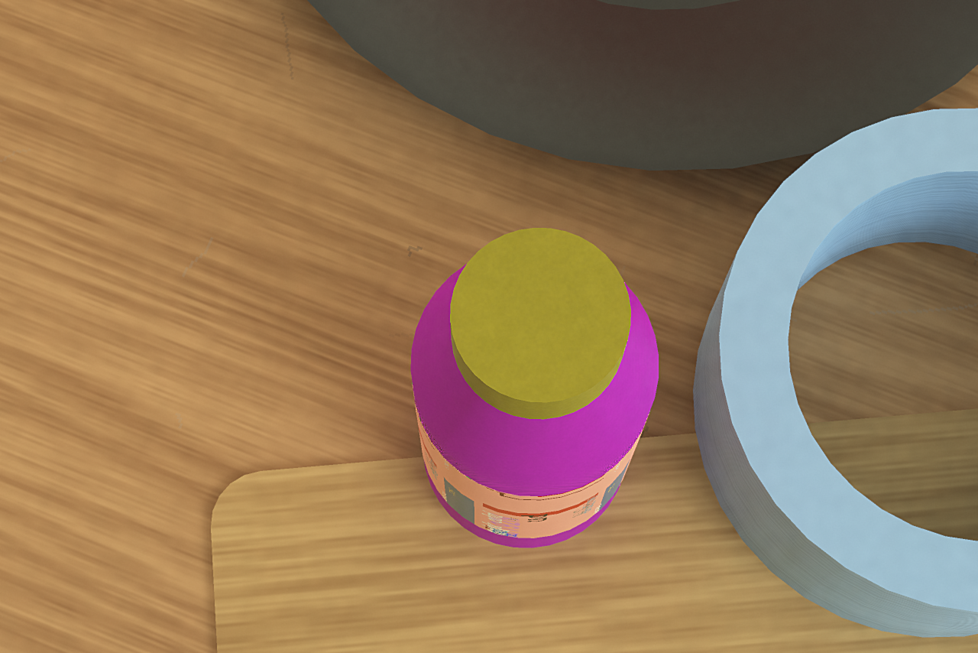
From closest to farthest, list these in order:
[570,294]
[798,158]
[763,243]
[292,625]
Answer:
[570,294] < [763,243] < [292,625] < [798,158]

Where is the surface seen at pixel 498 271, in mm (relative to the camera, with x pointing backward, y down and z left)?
(-316, -9, -2)

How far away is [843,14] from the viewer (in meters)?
0.439

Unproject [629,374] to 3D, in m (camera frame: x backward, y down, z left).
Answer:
(-0.333, 0.008, -0.025)

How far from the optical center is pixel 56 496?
0.419 meters

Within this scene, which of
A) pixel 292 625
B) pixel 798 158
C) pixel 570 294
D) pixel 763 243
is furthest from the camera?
pixel 798 158

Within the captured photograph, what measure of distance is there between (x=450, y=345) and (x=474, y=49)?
12.2cm

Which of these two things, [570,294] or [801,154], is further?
[801,154]

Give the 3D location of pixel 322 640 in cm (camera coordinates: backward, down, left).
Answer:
(-41.0, 6.8, 3.6)

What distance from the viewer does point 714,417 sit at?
39.4 centimetres

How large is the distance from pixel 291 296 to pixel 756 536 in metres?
0.118

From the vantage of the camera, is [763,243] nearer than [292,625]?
Yes

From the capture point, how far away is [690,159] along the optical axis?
0.421 meters

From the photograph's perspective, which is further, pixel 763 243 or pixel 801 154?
pixel 801 154

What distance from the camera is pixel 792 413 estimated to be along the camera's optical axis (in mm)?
374

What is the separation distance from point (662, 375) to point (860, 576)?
78 mm

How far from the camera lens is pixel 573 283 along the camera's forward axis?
1.035 ft

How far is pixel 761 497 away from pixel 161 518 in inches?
5.23

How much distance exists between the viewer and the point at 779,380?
14.79 inches

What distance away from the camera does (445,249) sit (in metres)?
0.434

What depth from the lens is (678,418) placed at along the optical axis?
424mm

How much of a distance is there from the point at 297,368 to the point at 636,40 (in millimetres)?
109
